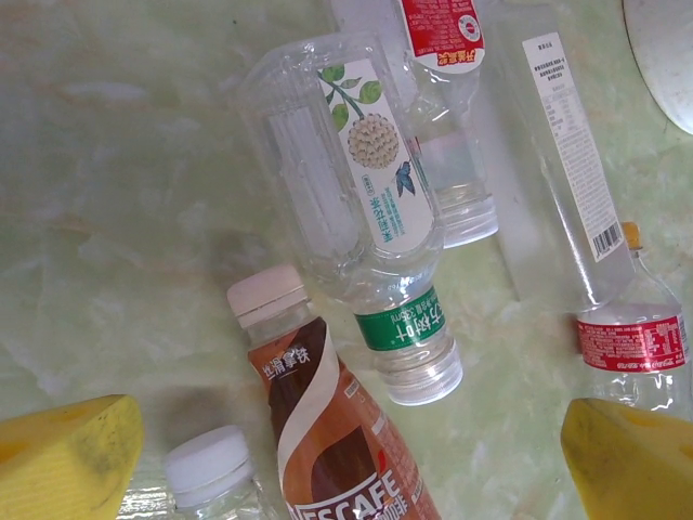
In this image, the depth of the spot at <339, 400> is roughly 170 millimetres.
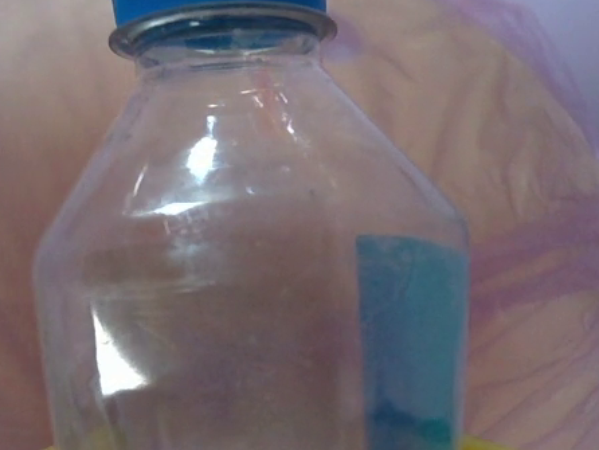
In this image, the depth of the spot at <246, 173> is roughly 63 millimetres.
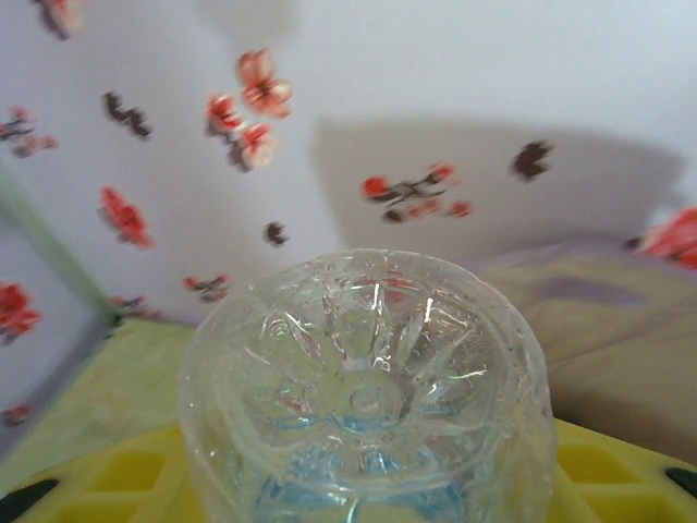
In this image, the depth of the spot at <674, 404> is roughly 357 millimetres.
